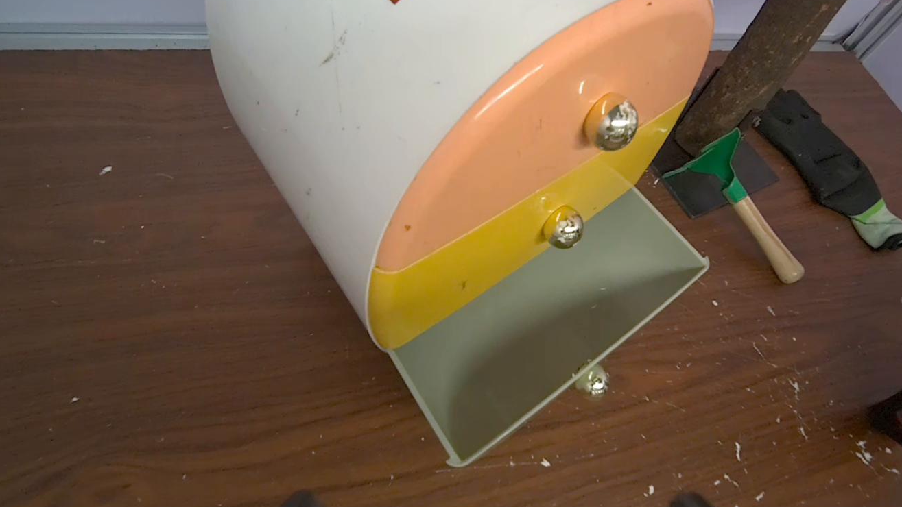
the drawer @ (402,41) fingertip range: 14.3 cm
